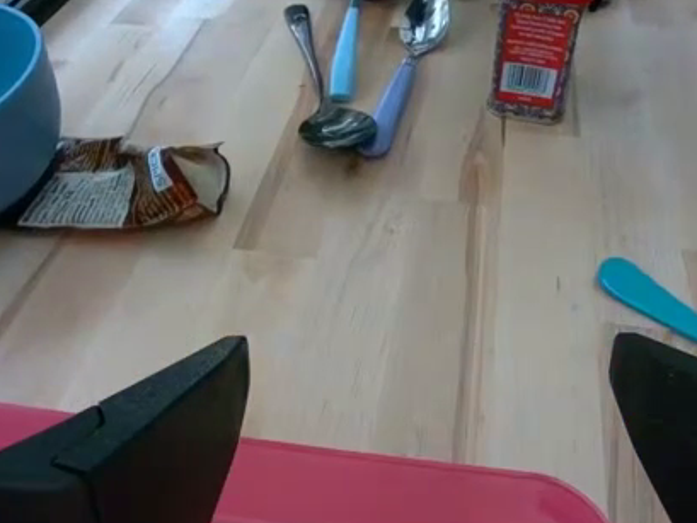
Prompt: Given point x=428, y=167 and point x=433, y=60, return the one closer to the camera. Return JSON.
Response: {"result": "point x=428, y=167"}

Prompt: Could you tell me how far apart the tin at x=534, y=41 and the crumpled brown wrapper at x=123, y=184 really are in cm? Return JSON.
Response: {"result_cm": 23.5}

Prompt: Range to point x=479, y=411 in cm? Return JSON.
Response: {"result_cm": 21.7}

Prompt: Please give distance of point x=551, y=45 from point x=149, y=22. Give it in cm. Return JSON.
Response: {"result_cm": 30.6}

Prompt: How much distance separates the camera from the crumpled brown wrapper at x=123, y=184 in cm? Return JSON.
Response: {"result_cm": 30.5}

Prompt: Do you think point x=154, y=273 or point x=149, y=22 is closer to the camera? Return JSON.
Response: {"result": "point x=154, y=273"}

Prompt: What is the distance between point x=428, y=167 and point x=154, y=273, measured point to point in cm? Return JSON.
Response: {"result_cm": 15.4}

